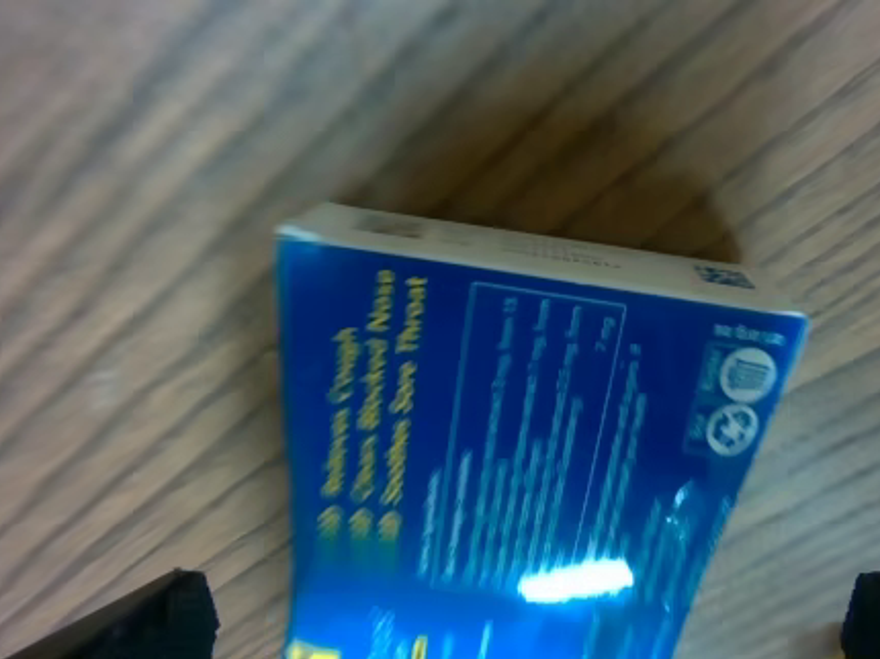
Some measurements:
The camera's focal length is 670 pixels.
Operator: What's the hand-relative offset to the blue box near [533, 379] in cm? Answer in JSON. Count left and down and forward as positive.
Robot: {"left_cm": -0.2, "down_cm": -2.6, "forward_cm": 2.2}
